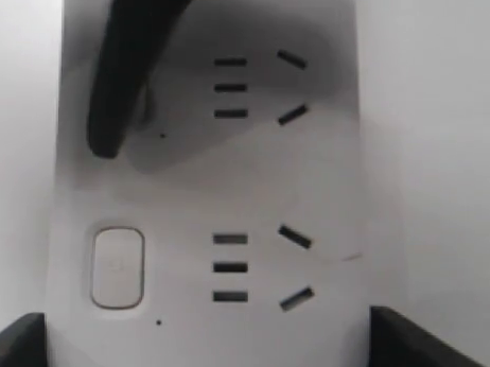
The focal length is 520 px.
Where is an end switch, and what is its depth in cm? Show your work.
Position in the image: (118, 267)
Edge pixels: (117, 227), (117, 309)
Size in pixels = 309 − 227 = 82 px
Actual size ≈ 1.8 cm
Distance from the camera = focal length × actual size ÷ size in pixels = 520 × 1.8 ÷ 82 = 11.4 cm
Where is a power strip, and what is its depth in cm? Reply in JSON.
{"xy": [203, 366], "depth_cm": 10.7}
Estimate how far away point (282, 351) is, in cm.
10.8
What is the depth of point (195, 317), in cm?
10.9
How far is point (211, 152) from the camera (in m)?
0.117
